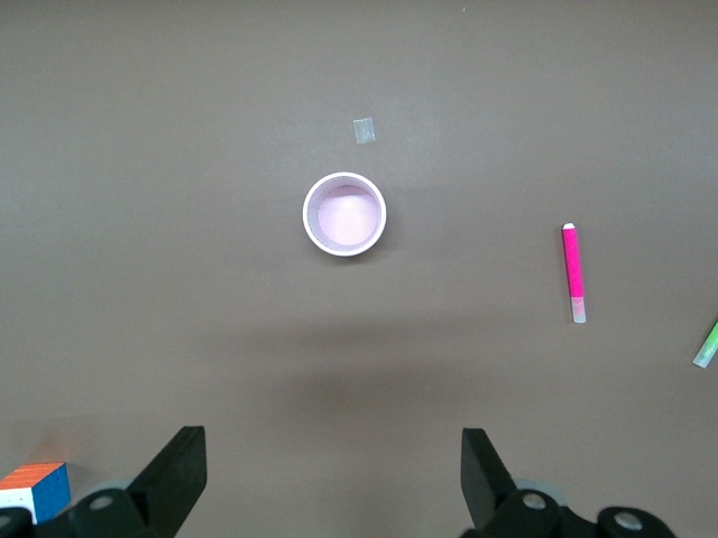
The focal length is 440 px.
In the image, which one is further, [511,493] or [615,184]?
[615,184]

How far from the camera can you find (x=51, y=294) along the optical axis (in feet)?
1.910

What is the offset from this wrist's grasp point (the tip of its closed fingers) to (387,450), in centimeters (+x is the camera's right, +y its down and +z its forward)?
(4.5, 18.3, 43.8)

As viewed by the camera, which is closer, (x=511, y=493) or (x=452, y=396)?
(x=511, y=493)

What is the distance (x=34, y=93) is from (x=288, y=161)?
33.6 cm

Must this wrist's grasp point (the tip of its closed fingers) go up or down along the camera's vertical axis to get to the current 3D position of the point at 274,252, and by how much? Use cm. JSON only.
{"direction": "up", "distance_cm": 9.0}

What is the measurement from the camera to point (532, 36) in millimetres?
534

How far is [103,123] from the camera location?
0.554 m

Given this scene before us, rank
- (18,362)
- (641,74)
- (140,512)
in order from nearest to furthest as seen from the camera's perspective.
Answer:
1. (140,512)
2. (641,74)
3. (18,362)

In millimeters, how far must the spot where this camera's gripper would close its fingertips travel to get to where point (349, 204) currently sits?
423

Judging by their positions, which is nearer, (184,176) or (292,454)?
(184,176)

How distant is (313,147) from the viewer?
0.554 meters

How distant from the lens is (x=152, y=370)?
0.593 m

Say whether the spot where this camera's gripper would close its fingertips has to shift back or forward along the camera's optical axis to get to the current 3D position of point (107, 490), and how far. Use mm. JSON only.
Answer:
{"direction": "back", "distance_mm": 56}

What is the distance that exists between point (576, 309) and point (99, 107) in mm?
673

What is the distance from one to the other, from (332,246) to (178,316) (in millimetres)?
232

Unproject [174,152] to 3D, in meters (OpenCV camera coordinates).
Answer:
(-0.242, -0.156, 0.557)

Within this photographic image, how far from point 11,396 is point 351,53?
2.147 feet

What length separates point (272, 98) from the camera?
54.7 cm

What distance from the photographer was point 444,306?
1.894ft

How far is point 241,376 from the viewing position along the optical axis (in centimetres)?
59.2

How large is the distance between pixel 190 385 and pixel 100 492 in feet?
1.731

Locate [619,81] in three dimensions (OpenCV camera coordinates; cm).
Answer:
(32.2, -24.1, 53.9)

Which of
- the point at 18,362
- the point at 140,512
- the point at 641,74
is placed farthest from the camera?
the point at 18,362

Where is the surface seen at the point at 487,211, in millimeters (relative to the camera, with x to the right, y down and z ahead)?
(161, -81, 561)

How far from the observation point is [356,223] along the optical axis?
0.562 metres

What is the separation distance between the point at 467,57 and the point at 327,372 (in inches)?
17.50
